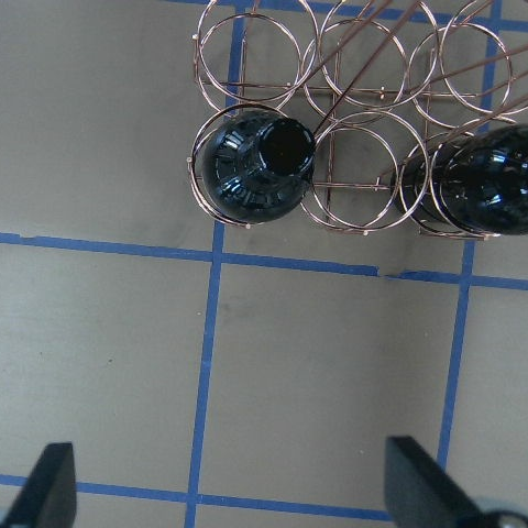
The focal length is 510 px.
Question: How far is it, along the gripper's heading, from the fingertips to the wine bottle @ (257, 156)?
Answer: 7.9 centimeters or so.

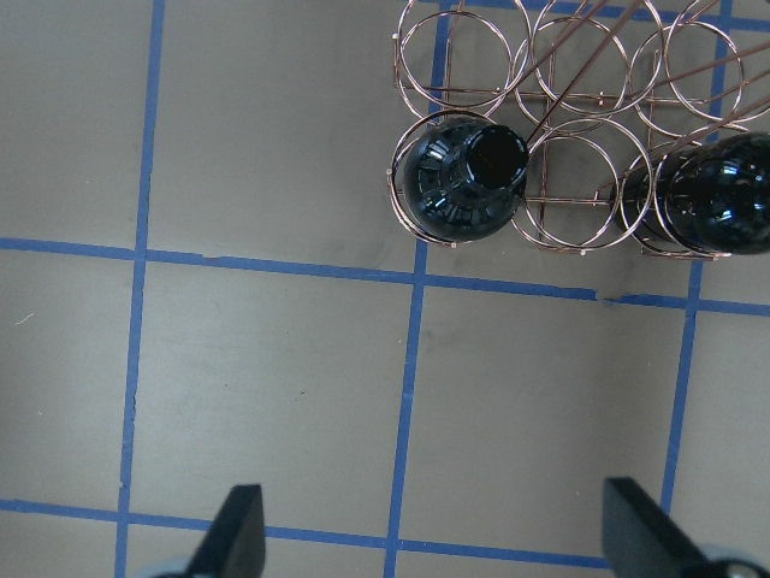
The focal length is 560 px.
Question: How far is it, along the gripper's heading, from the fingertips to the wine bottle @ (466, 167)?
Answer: 7.7 centimeters or so.

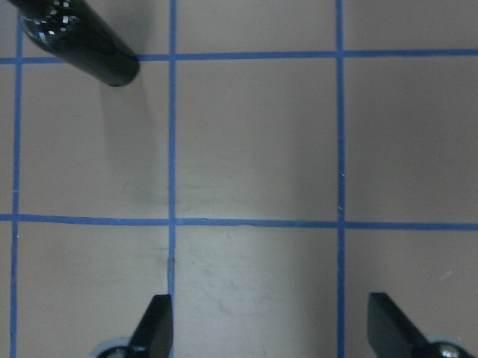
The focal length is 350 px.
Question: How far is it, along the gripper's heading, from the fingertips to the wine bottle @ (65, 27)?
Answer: 20.7 centimeters or so.

